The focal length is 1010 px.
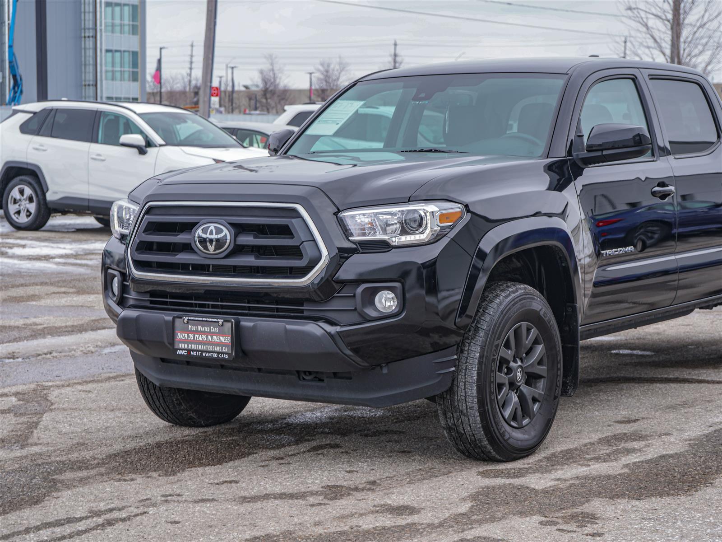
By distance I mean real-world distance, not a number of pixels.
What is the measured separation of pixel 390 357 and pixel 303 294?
16.9 inches

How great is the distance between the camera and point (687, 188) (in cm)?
569

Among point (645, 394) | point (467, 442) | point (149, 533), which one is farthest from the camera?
point (645, 394)

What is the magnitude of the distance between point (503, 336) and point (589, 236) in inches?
35.5

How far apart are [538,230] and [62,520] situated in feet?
7.61

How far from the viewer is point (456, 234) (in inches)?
160

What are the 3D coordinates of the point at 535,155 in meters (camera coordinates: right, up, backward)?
(0.86, 0.57, -4.98)

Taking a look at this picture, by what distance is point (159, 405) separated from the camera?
16.6ft

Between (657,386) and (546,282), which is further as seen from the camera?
(657,386)

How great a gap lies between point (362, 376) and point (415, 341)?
0.27 m

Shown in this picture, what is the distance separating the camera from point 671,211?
217 inches

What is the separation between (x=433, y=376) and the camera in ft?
13.5

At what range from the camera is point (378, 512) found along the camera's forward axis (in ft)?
12.5

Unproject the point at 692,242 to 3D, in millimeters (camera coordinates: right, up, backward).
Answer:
(1884, 163, -5719)

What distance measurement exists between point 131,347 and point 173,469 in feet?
1.93

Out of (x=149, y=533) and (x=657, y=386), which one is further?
(x=657, y=386)

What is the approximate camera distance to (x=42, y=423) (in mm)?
5242

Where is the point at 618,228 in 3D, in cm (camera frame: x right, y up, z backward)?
(131, 22, -512)

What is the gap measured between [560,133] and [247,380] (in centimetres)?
202

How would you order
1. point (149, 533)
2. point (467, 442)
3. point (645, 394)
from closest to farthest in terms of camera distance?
point (149, 533)
point (467, 442)
point (645, 394)

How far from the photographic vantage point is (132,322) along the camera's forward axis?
173 inches

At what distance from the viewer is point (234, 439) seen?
4980 millimetres

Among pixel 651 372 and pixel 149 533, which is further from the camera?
pixel 651 372
